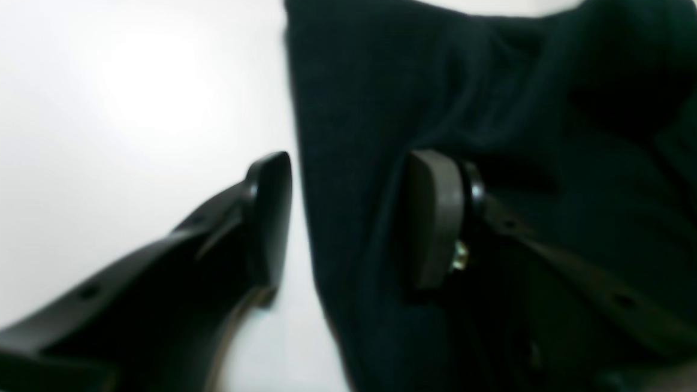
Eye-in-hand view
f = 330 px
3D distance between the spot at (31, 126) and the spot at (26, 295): 5 centimeters
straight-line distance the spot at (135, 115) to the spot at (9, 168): 4 centimeters
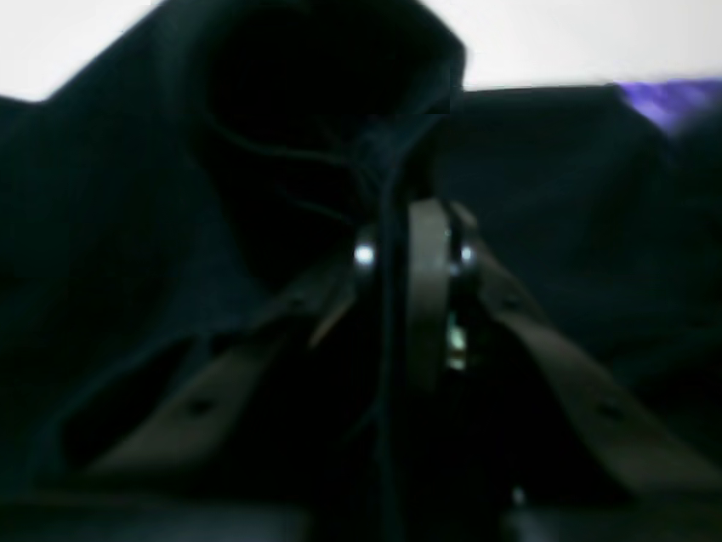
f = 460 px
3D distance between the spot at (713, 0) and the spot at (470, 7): 17 centimeters
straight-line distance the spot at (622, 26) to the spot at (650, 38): 2 centimeters
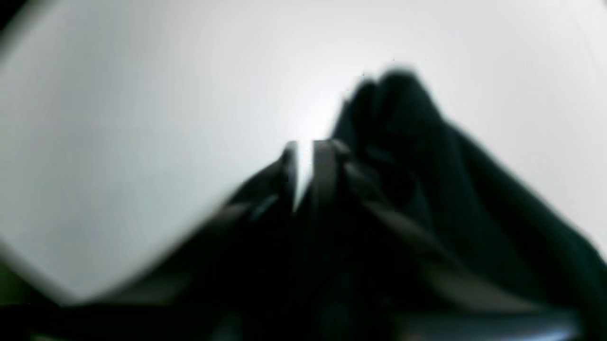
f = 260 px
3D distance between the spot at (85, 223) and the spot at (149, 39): 11 centimeters
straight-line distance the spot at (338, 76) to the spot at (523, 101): 17 centimeters
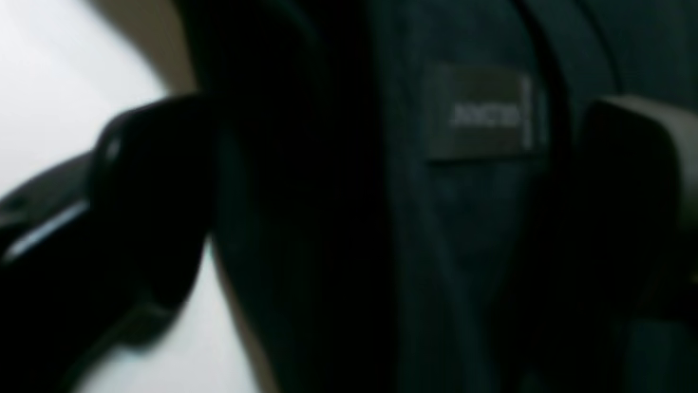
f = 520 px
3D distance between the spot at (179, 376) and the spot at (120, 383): 1 centimeter
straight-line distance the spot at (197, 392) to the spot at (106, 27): 7 centimeters
